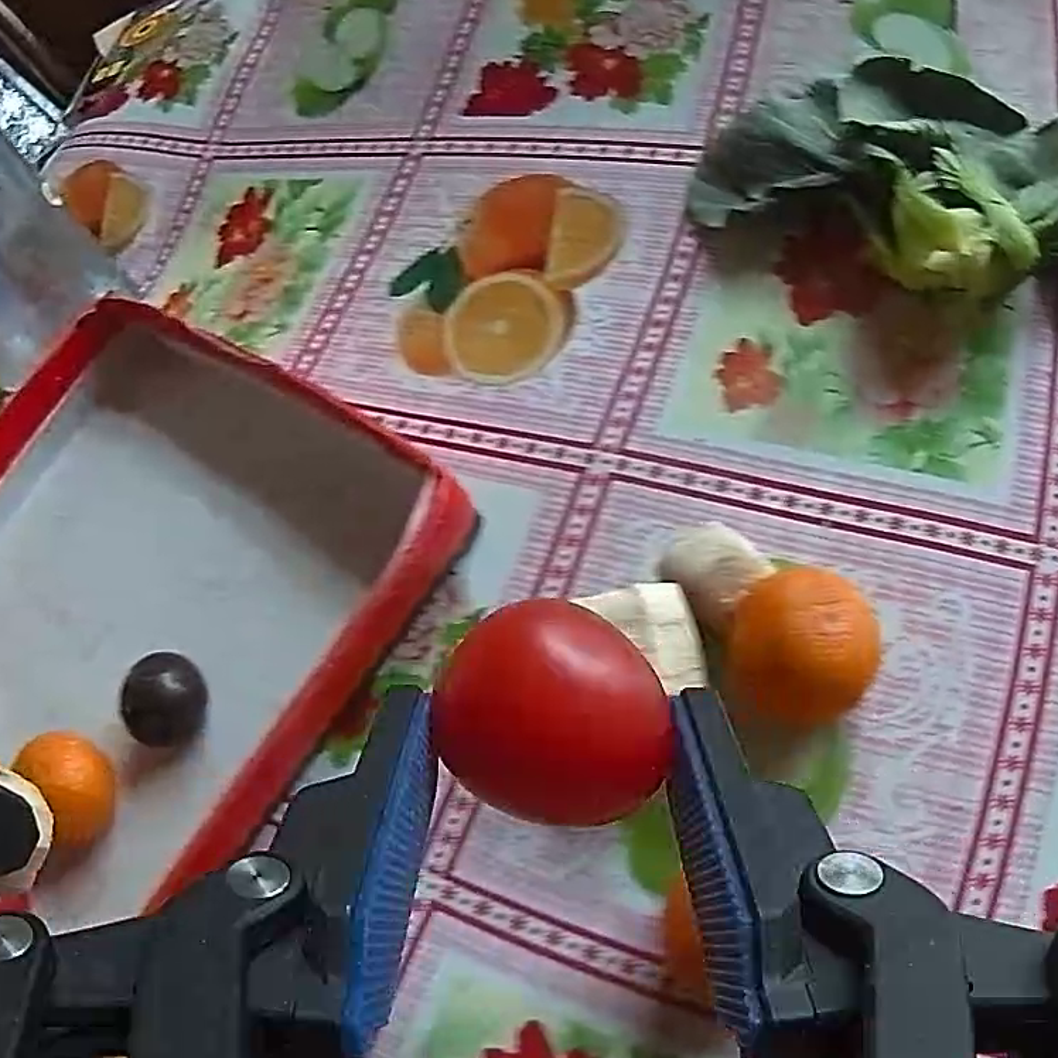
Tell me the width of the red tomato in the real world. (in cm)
roughly 3.3 cm
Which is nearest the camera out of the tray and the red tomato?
the red tomato
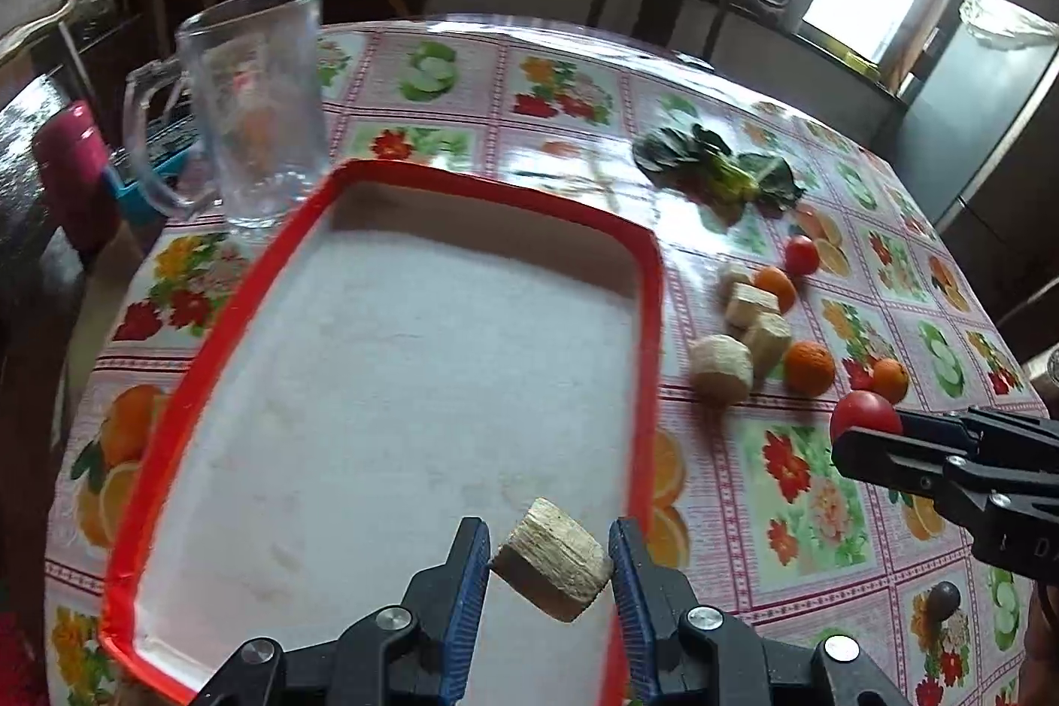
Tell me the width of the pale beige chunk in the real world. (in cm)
roughly 2.6 cm
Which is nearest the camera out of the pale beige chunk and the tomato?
the pale beige chunk
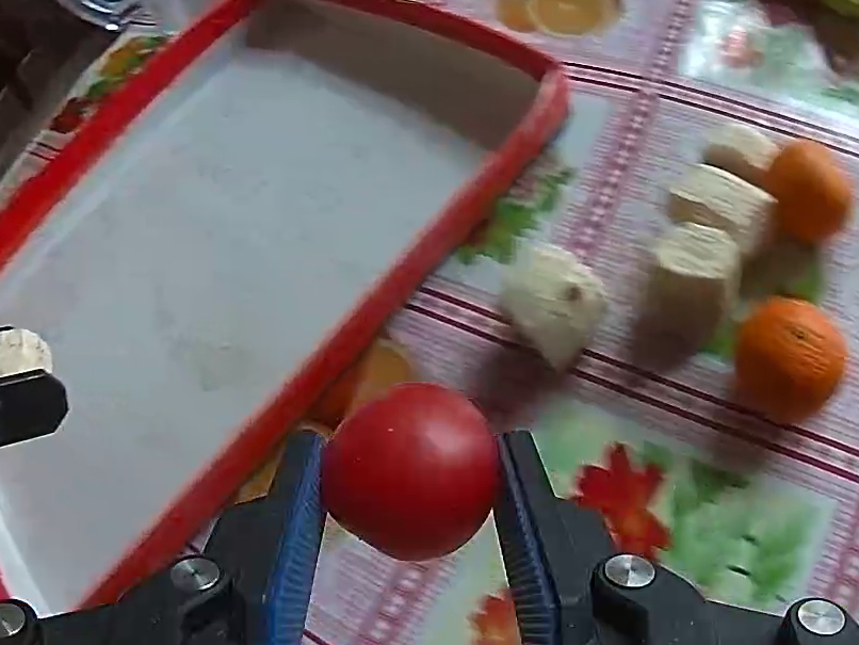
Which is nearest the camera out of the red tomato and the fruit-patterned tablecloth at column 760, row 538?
the red tomato
